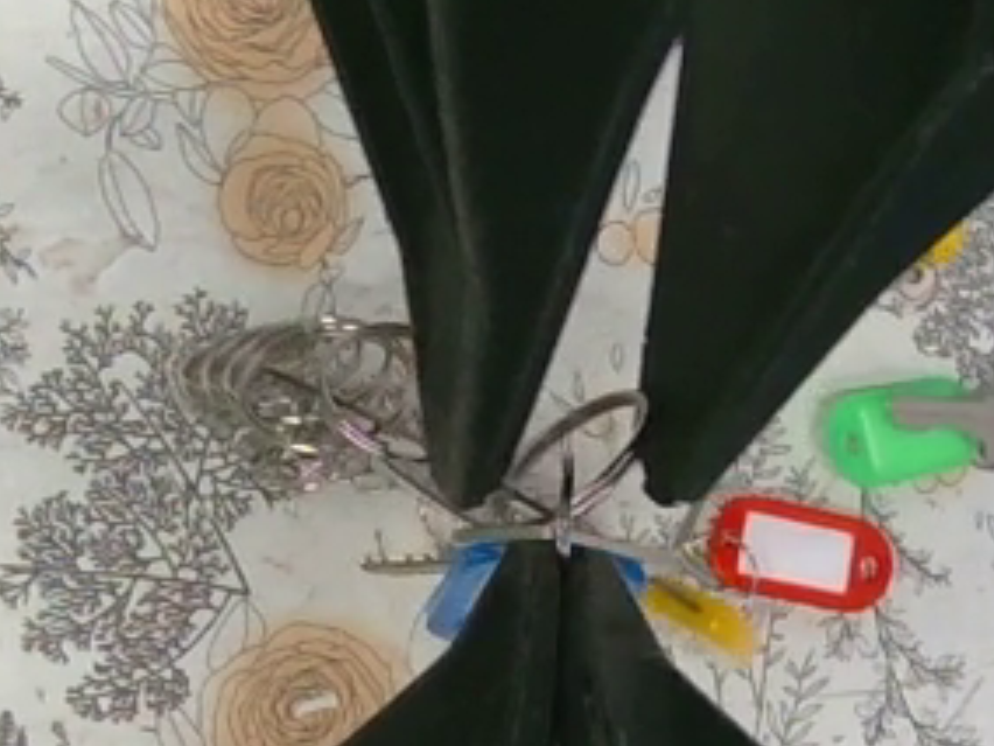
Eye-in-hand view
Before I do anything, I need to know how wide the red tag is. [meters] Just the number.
0.022
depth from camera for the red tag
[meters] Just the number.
0.313
